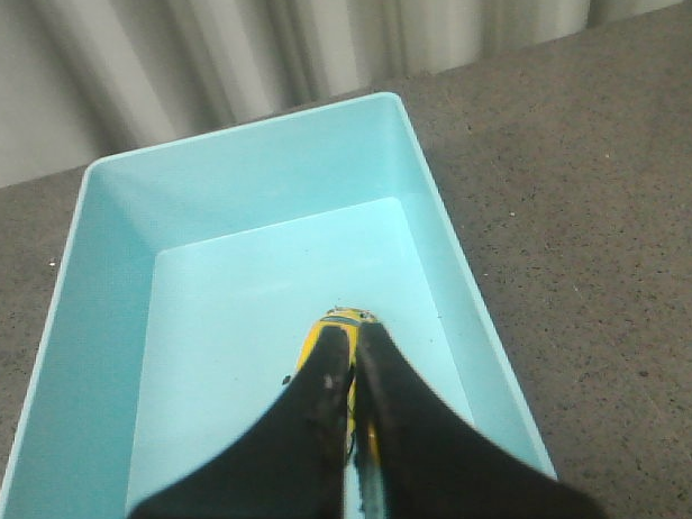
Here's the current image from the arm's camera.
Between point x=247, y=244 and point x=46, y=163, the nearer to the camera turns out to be point x=247, y=244.
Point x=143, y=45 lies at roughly 501 mm from the camera.
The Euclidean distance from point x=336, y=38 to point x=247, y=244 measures 236 mm.
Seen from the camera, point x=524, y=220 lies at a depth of 448 mm.
